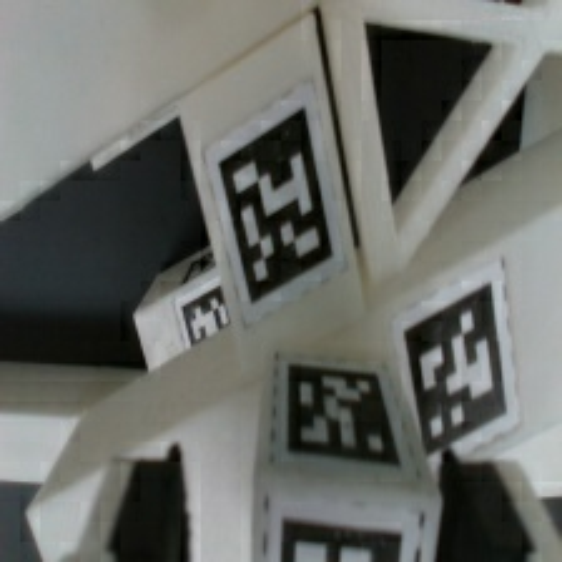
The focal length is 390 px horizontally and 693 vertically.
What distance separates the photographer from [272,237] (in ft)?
0.288

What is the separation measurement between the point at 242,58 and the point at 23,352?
18.0 cm

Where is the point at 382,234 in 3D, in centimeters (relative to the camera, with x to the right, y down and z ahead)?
(2.3, -0.6, 9.3)

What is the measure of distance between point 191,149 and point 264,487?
0.044 m

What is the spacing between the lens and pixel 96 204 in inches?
7.45

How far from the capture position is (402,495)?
6.3 cm

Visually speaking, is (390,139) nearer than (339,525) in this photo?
No

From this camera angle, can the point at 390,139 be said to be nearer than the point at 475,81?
No

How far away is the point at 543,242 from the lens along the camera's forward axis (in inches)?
3.36

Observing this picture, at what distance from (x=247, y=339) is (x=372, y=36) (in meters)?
0.113

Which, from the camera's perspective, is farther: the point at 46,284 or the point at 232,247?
the point at 46,284

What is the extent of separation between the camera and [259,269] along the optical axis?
0.089 m

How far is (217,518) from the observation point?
0.099 m

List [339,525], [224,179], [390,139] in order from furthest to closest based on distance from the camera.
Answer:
[390,139] → [224,179] → [339,525]

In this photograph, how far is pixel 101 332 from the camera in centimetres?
19.9

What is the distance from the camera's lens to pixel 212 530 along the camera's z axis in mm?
100

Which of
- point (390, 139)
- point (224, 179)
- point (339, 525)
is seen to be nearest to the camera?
point (339, 525)

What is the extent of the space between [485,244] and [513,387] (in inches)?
0.81

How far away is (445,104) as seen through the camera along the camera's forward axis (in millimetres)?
175

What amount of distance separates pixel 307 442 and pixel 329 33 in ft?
0.162

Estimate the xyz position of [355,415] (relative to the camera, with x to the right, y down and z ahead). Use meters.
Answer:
(0.013, 0.015, 0.076)

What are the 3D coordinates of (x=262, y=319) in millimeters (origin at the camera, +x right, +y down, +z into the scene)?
(-5, 6, 91)

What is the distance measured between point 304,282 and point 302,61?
0.088 feet
